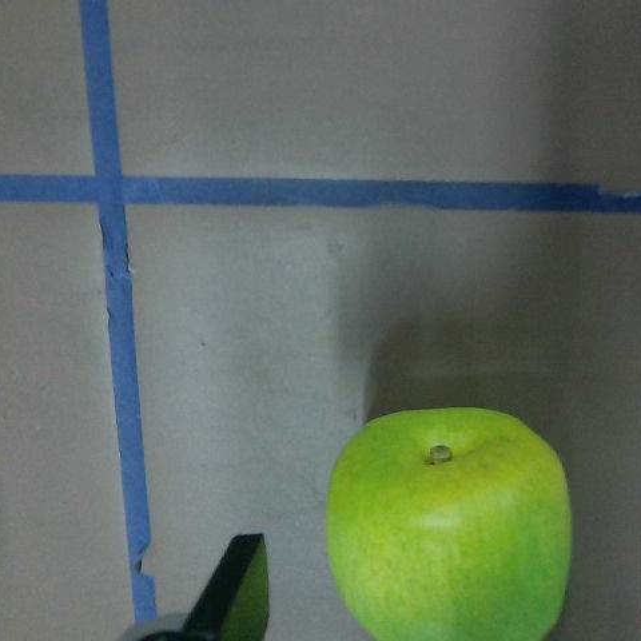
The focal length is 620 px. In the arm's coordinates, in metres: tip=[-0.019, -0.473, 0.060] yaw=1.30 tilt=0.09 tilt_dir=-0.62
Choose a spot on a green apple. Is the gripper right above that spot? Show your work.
Green apple: at (449, 537)
Going straight down, the gripper lands at: (449, 510)
Offset right in the picture ≈ 0.000 m
Offset up in the picture ≈ -0.007 m
Picture right, in the arm's axes = (cos(yaw), sin(yaw)) = (cos(1.30), sin(1.30)) = (0.267, 0.964)
Picture up, in the arm's axes = (-sin(yaw), cos(yaw)) = (-0.964, 0.267)
Move = offset right × picture right + offset up × picture up = 0.000 × (0.267, 0.964) + (-0.007) × (-0.964, 0.267) = (0.007, -0.002) m
New position = tip + move = (-0.019, -0.473) + (0.007, -0.002) = (-0.012, -0.475) m
Distance to move = √(0.007² + (-0.002)²) = 0.007 m
Lined up (within 0.02 m)? 0.007 < 0.02, so yes
